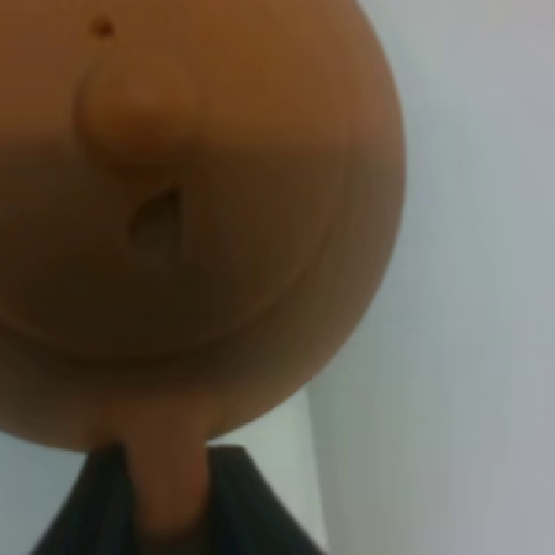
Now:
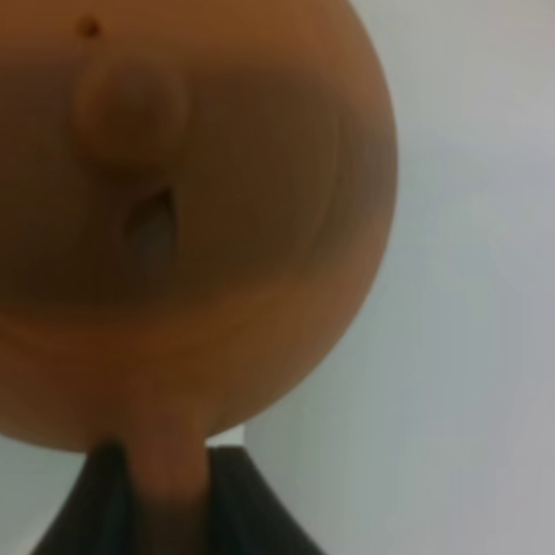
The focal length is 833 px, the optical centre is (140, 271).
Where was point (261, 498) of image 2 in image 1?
on the gripper
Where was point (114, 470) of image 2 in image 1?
on the gripper
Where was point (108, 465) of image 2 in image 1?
on the gripper
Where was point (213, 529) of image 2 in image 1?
on the gripper
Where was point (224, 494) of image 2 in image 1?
on the gripper
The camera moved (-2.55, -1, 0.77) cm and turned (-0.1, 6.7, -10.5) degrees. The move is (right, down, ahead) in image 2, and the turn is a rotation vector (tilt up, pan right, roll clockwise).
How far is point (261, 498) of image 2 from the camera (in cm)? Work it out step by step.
Match in image 1: it moves with the camera, so can't triangulate
Depth by eye ~ 9.9 cm
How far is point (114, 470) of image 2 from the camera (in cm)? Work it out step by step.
Match in image 1: it moves with the camera, so can't triangulate
Depth by eye ~ 10.6 cm
